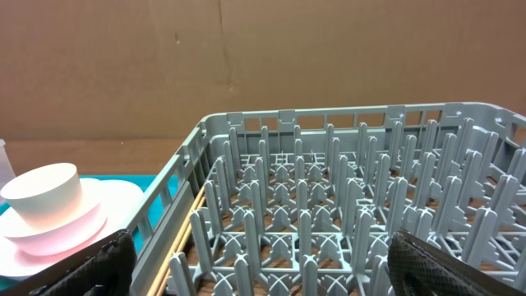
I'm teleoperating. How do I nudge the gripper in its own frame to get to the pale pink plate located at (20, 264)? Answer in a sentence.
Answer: The gripper-frame move from the fingertips to the pale pink plate located at (20, 264) is 10.6 inches left, 6.7 inches down and 5.5 inches forward.
